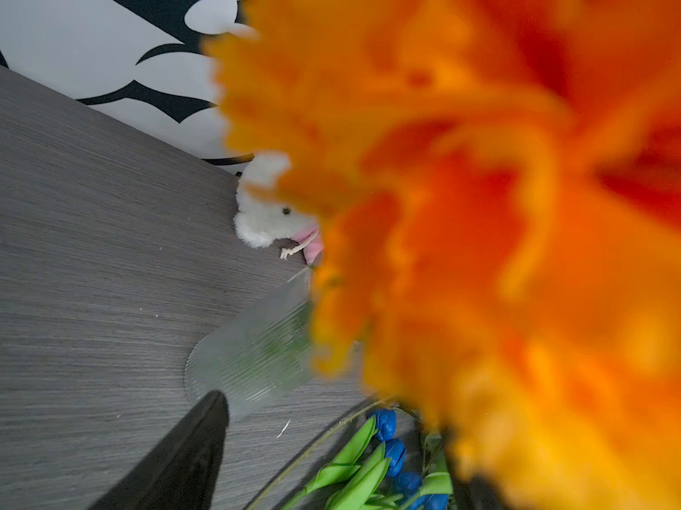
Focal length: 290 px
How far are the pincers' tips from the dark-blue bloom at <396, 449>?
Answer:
~34.1 cm.
